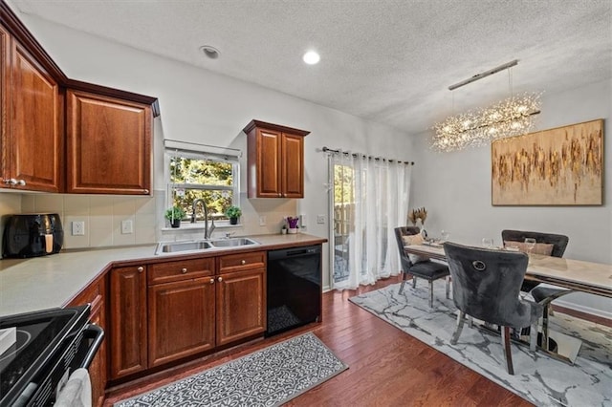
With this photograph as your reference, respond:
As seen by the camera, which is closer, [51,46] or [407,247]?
[51,46]

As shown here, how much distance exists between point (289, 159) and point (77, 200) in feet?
6.46

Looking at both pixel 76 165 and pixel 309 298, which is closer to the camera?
pixel 76 165

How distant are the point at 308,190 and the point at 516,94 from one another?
3.04 meters

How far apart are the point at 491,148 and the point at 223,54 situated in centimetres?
399

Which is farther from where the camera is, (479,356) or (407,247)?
(407,247)

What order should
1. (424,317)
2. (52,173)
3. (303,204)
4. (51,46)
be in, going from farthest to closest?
(303,204) → (424,317) → (51,46) → (52,173)

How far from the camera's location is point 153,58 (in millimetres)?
2324

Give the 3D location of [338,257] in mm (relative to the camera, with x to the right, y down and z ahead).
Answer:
(519, 850, 3664)

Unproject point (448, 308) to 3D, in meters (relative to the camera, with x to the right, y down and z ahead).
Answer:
(1.76, 1.29, 2.87)

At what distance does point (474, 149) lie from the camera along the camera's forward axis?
12.6 feet

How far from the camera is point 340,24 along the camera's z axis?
74.9 inches

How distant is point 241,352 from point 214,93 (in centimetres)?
267

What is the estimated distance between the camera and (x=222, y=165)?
8.95 feet

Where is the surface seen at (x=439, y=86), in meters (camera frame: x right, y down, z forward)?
(1.65, -1.45, 2.88)

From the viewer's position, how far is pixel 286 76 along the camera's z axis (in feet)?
8.87

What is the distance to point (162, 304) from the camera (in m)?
1.76

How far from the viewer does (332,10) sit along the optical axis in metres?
1.77

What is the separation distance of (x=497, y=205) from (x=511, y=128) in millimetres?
1564

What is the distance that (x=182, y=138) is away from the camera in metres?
2.45

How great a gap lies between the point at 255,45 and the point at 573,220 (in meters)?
4.23

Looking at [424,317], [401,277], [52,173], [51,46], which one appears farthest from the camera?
[401,277]

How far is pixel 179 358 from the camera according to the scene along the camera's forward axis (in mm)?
1834
